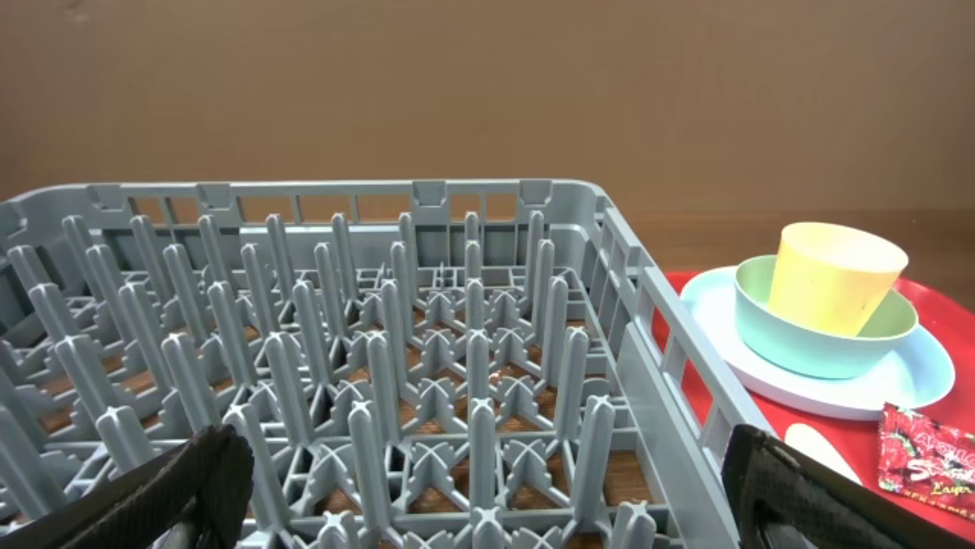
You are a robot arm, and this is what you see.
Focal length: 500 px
(1) what's the side-to-side gap from the fingers to the bowl seen at (824, 343)
Solution: 22.6 centimeters to the right
(2) How far away from the viewer does the bowl seen at (824, 343) sit?
Solution: 32.9 centimeters
